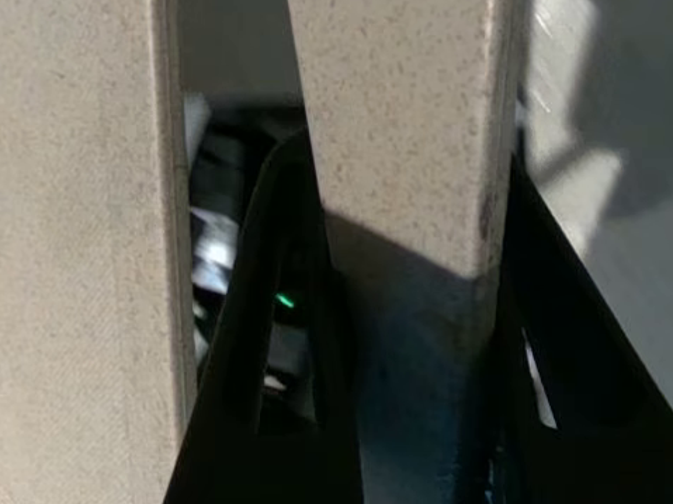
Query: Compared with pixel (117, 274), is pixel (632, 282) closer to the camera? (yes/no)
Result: no
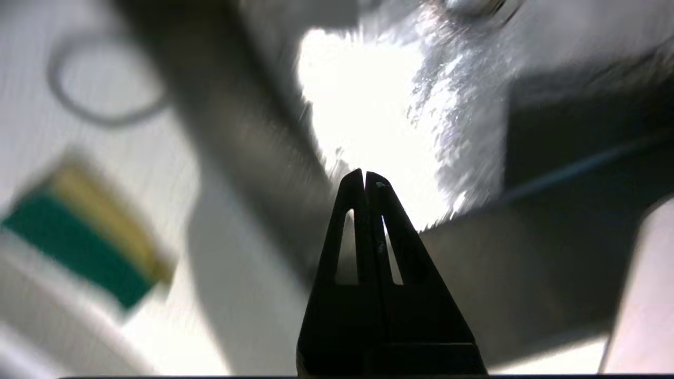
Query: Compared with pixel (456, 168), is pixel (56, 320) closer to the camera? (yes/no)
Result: yes
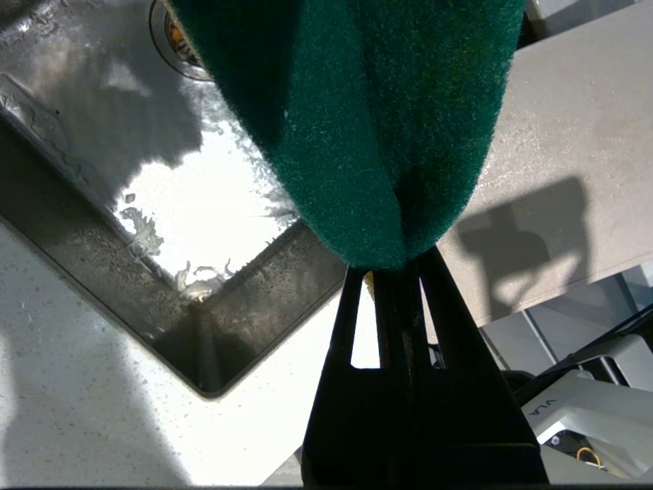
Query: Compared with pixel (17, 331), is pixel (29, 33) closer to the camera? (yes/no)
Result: no
